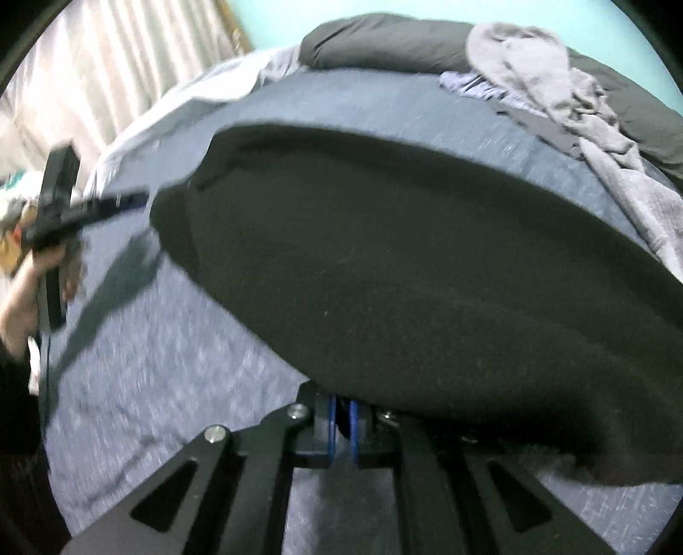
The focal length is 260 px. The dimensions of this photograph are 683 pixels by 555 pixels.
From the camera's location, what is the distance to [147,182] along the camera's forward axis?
434 millimetres

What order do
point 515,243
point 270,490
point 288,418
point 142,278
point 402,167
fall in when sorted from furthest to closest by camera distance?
point 142,278
point 402,167
point 515,243
point 288,418
point 270,490

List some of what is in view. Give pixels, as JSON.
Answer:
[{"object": "black cloth", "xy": [427, 278]}]

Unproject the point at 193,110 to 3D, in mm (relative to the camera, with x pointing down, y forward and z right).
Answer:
(-656, 669, -532)

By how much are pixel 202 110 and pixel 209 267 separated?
921 millimetres

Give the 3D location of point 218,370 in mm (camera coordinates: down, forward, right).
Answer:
(55, 165, -86)

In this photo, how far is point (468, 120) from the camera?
0.297 m

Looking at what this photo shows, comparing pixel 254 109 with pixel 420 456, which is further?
pixel 254 109

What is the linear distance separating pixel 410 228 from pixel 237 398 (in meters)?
0.155

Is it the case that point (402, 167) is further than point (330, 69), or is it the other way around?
point (330, 69)

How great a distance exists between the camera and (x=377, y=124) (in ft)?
1.042

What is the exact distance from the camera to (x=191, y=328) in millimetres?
190

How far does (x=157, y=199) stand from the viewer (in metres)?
0.241

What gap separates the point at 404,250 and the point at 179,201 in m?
0.244

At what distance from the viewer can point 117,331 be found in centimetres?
21.0

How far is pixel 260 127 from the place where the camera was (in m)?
0.245

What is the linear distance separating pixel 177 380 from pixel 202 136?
63.6 cm

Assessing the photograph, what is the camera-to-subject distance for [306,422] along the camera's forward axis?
75 millimetres
